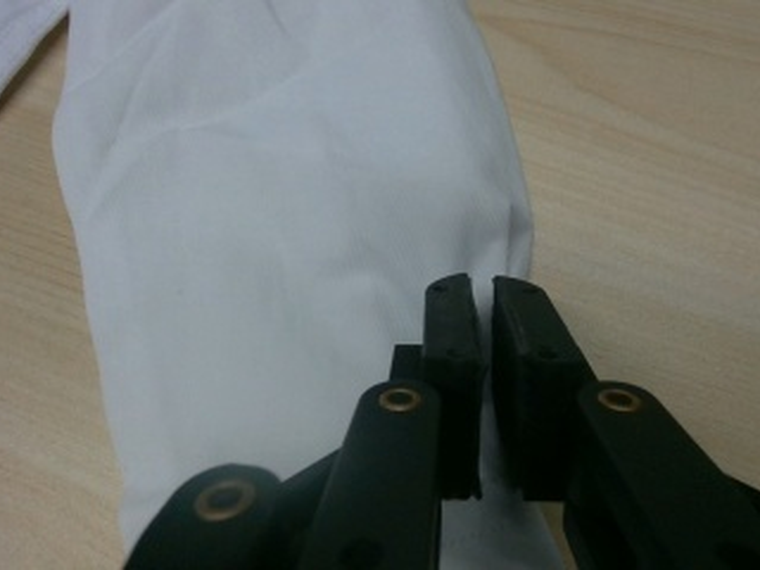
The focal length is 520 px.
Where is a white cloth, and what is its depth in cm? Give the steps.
Pixel: (290, 179)
Edges: (85, 276), (526, 196)
Span in pixels = √((526 - 85)² + (276 - 196)²) = 448 px
Physical span ≈ 10.0 cm
Depth = focal length · physical span / span in pixels = 520 · 10.0 / 448 = 11.6 cm
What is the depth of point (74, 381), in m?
0.115
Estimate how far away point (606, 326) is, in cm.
11.4
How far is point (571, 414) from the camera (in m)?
0.074
